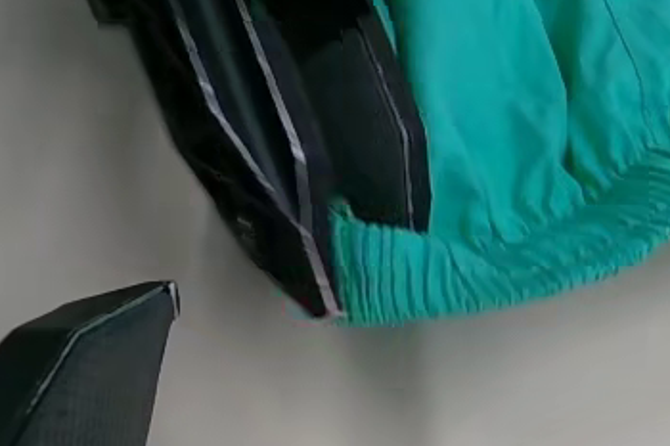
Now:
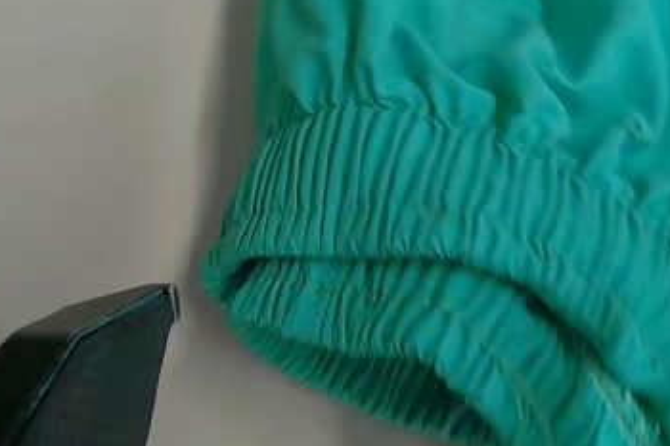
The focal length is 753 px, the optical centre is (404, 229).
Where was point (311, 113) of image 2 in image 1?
moved
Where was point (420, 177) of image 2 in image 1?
moved
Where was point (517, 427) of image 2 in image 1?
moved
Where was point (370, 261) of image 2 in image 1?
hidden
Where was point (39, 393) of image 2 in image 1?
on the gripper
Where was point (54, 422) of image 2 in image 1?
on the gripper
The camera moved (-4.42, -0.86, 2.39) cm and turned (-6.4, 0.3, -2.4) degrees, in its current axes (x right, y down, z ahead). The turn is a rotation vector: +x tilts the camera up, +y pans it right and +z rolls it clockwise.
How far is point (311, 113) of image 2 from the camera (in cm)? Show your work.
In image 1: it moved, so can't triangulate
Depth ≈ 11.9 cm
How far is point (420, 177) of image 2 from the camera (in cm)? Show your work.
In image 1: it moved, so can't triangulate
Depth ≈ 11.0 cm
